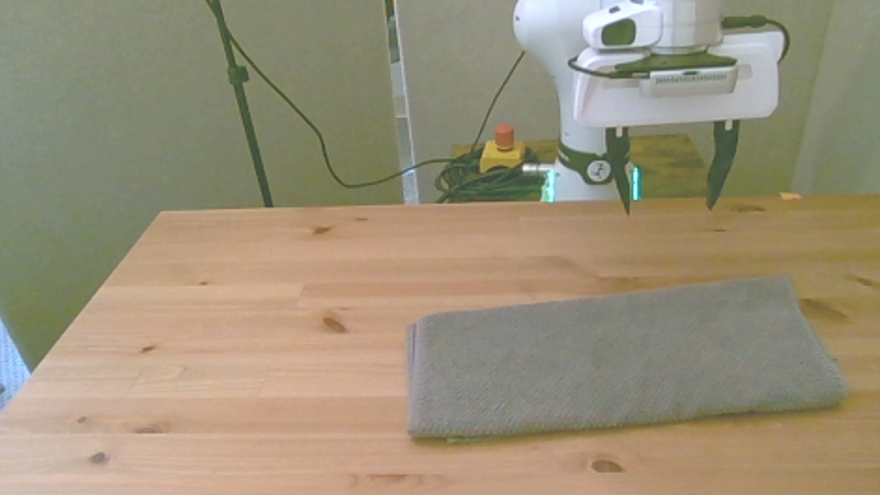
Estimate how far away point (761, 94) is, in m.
0.703
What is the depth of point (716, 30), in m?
0.660
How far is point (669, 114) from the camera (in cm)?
71.3
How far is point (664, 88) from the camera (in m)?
0.702
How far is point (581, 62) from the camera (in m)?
0.694
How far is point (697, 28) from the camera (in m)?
0.651
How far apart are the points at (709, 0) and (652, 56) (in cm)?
7.0
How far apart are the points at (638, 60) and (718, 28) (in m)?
0.074
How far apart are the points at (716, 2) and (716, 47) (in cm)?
4.8
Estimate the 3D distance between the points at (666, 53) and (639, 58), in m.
0.024
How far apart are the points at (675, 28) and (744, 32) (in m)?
0.084
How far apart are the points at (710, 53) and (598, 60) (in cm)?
10.5
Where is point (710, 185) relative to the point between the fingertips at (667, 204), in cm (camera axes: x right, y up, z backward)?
3.9, 1.8, 1.9
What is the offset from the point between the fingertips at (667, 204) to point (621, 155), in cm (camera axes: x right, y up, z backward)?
-5.6, 4.6, 3.6
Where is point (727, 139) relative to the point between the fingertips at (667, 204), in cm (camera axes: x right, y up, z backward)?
4.8, 6.2, 4.5
